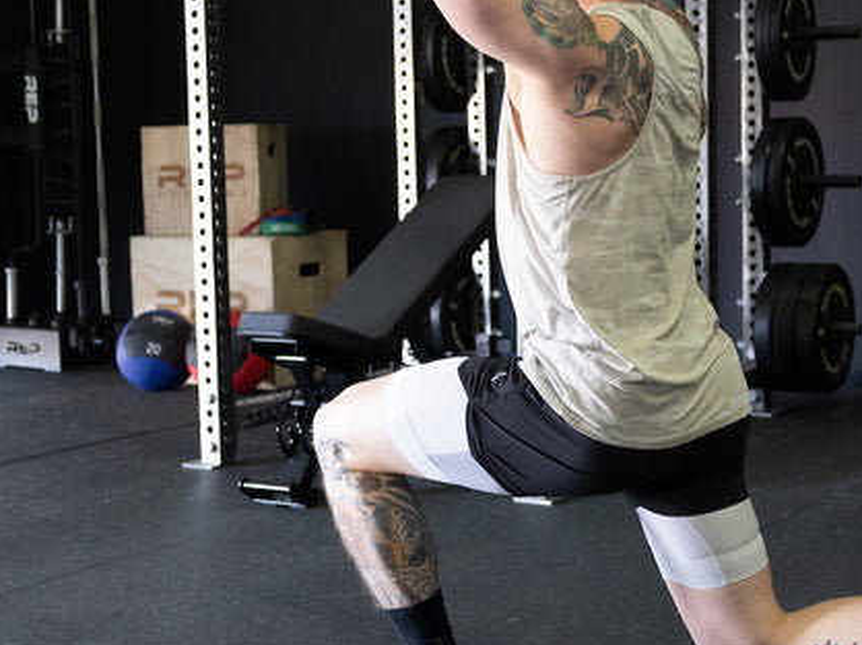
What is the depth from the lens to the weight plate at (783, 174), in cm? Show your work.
Edges: (787, 116), (787, 247)
Actual size across the line of sight ≈ 38.8 cm
Size in pixels = 247 - 116 = 131 px
Focal length ≈ 1620 px
Depth = focal length × actual size / size in pixels = 1620 × 38.8 / 131 = 479.8 cm
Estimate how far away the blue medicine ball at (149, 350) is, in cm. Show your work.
Edges: (154, 309), (154, 391)
Actual size across the line of sight ≈ 27.7 cm
Size in pixels = 391 - 309 = 82 px
Depth = focal length × actual size / size in pixels = 1620 × 27.7 / 82 = 547.2 cm
